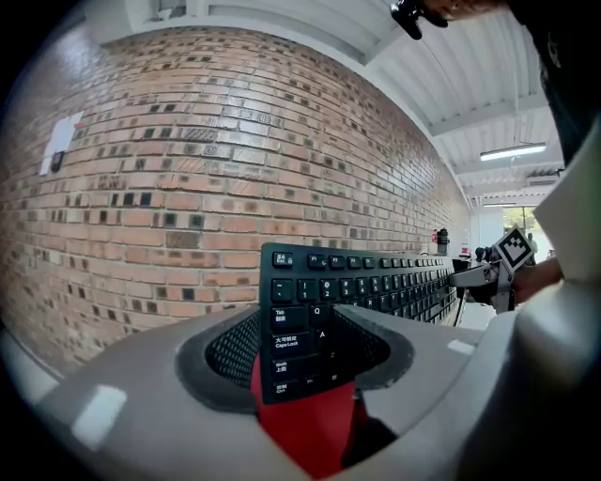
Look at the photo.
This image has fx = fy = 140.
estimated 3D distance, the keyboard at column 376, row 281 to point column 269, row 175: 48.4 cm.
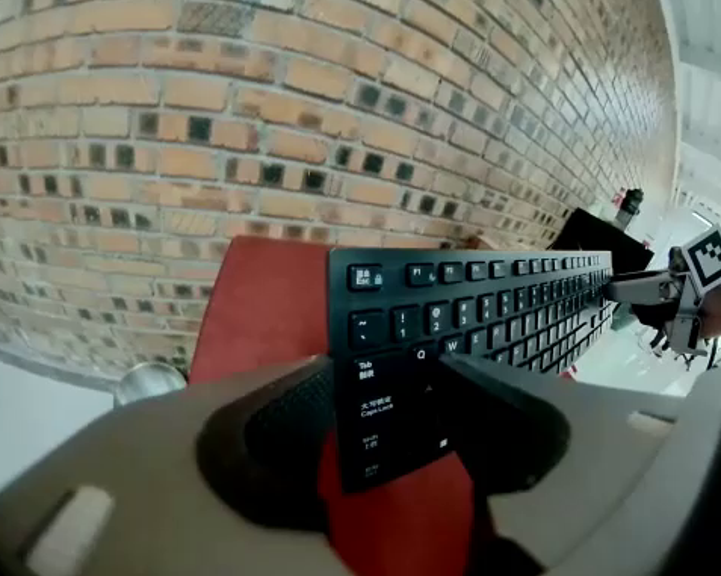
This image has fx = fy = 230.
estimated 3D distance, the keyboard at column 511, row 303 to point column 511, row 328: 1.4 cm.
